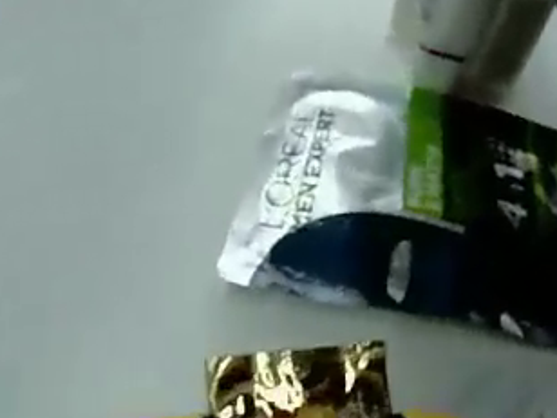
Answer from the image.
**How much distance separates the camera from the spot at pixel <451, 312>, in centimeters? Format: JSON**
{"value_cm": 12.8}

**i need the depth for the spot at pixel <393, 91>
[centimeters] Format: JSON**
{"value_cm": 18.5}

**What is the distance between the camera and the spot at pixel <286, 123>, in centimeters? Format: JSON**
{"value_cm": 17.5}

**Check which of the spot at pixel <125, 0> and the spot at pixel <237, 301> is farther from the camera. Format: JSON**
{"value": "spot at pixel <125, 0>"}

**What's the camera depth reading for the spot at pixel <275, 272>, in centimeters? Format: JSON**
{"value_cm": 13.9}

**Depth reading at the spot at pixel <536, 93>, in centimeters? Format: JSON**
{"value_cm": 18.7}

**Distance between the spot at pixel <275, 272> and the spot at pixel <286, 123> please
[centimeters] Format: JSON**
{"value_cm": 7.2}

